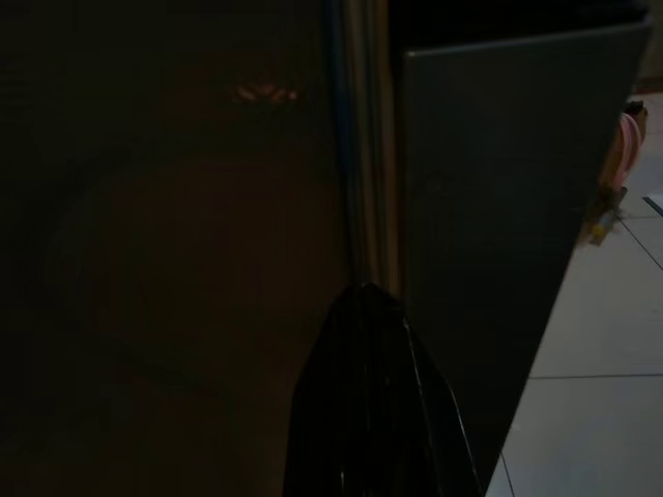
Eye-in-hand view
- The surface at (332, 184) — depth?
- 10.3 centimeters
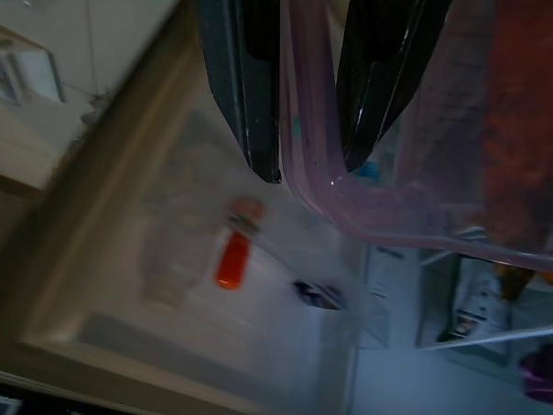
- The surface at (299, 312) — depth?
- 48.2 centimeters
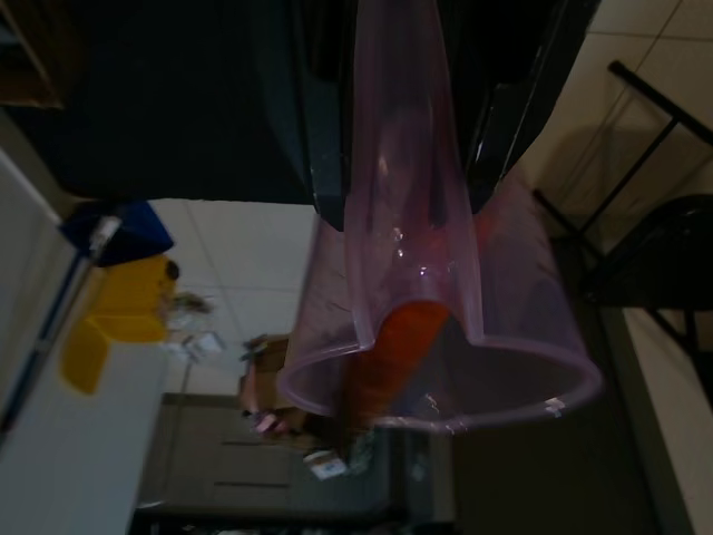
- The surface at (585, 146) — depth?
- 101.9 centimeters
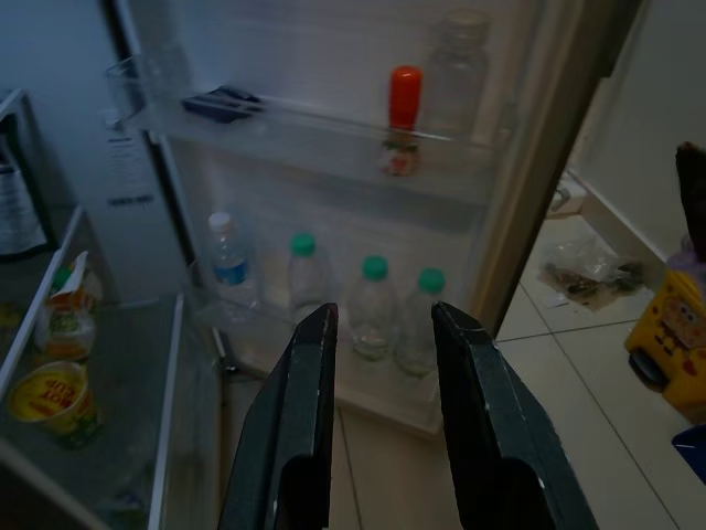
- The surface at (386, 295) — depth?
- 49.3 centimeters
